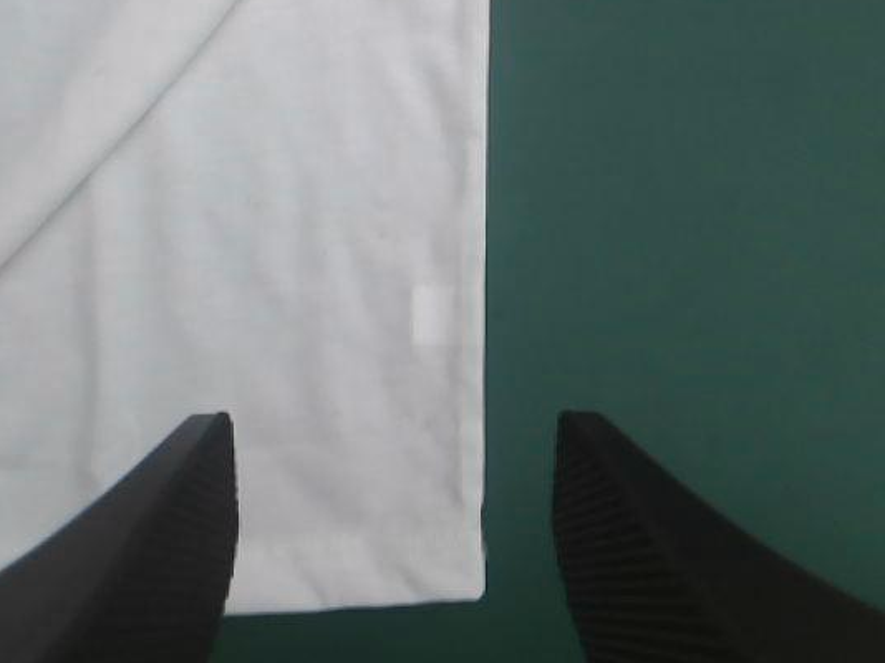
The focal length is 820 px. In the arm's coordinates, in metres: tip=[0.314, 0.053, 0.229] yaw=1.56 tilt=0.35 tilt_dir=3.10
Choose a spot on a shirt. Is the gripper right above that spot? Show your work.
Shirt: pixel (184, 145)
Spot straight below the gripper: (377, 346)
Error right in the image: about -0.064 m
Error up in the image: about 0.064 m
Image right, in the arm's axes = (cos(yaw), sin(yaw)) = (cos(1.56), sin(1.56)) = (0.011, 1.000)
Image up, in the arm's axes = (-sin(yaw), cos(yaw)) = (-1.000, 0.011)
Move = error right * image right + error up * image up = -0.064 * (0.011, 1.000) + 0.064 * (-1.000, 0.011) = (-0.065, -0.063) m
New position = tip + move = (0.314, 0.053) + (-0.065, -0.063) = (0.249, -0.010) m
Distance to move = sqrt((-0.065)^2 + (-0.063)^2) = 0.091 m
Lined up (within 0.02 m)? 0.091 >= 0.02, so no
